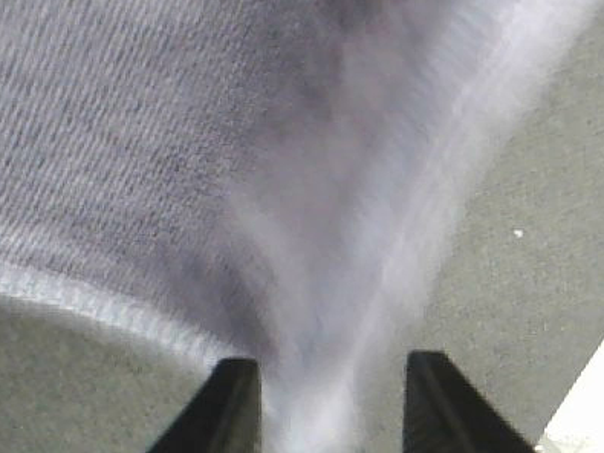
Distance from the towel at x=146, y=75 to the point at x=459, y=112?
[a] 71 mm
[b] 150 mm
[a] 71 mm

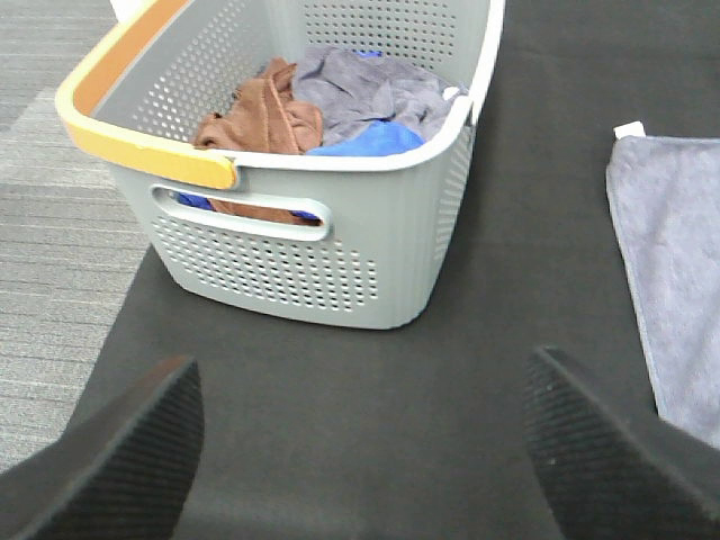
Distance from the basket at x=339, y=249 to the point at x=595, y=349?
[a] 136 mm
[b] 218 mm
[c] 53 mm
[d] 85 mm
[b] 218 mm

